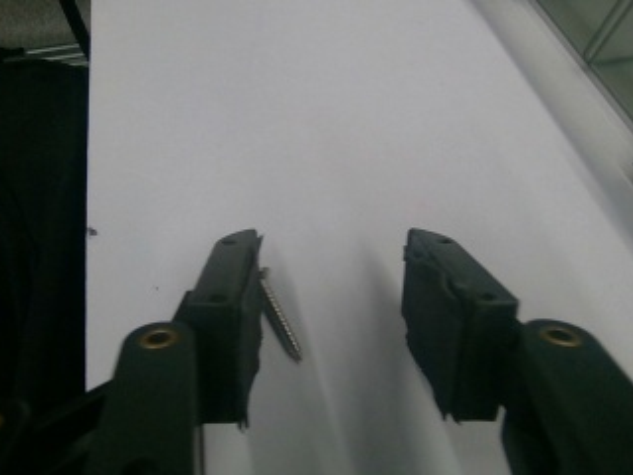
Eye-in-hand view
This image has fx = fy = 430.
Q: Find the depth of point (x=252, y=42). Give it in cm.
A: 16.2
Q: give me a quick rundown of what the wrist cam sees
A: Two dark gripper fingers reach in from the bottom over a mostly bare white surface. A small pointed metal fastener lies next to the left finger. There's a dark area along the left edge and what looks like a glass panel with a frame at the top right.
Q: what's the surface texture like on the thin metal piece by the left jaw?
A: It has ridged threads running along its length down to a pointed tip.
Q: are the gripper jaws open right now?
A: Yes, there's a clear gap between the two jaws.
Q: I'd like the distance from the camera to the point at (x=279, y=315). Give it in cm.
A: 10.9
